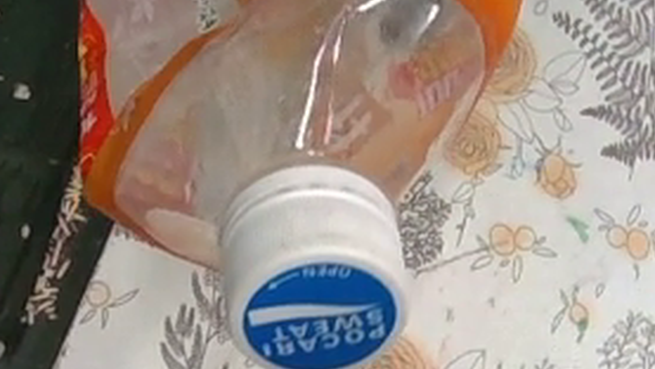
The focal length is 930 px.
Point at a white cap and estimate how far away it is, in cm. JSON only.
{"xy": [313, 263], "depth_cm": 13.9}
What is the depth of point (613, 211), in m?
0.38
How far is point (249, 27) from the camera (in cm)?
16.6
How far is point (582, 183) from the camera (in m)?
0.38
